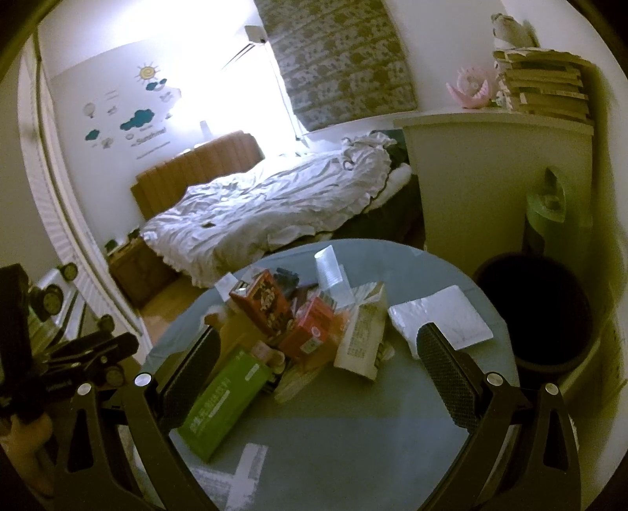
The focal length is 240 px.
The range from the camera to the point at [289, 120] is 2.26 meters.
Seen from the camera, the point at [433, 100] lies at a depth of 1.32 meters.
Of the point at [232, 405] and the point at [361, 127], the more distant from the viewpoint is the point at [361, 127].
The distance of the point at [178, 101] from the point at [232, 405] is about 3.06 meters.
